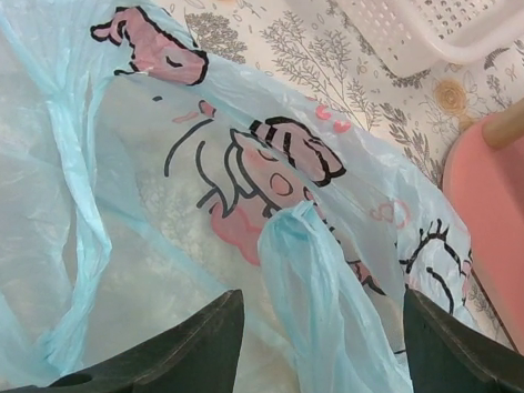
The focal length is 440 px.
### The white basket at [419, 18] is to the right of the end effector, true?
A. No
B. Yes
B. Yes

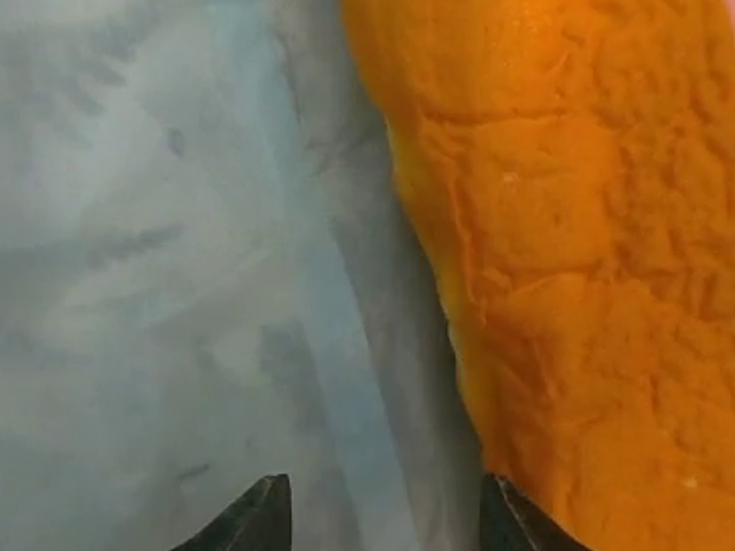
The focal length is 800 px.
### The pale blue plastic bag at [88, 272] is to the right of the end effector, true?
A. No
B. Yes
A. No

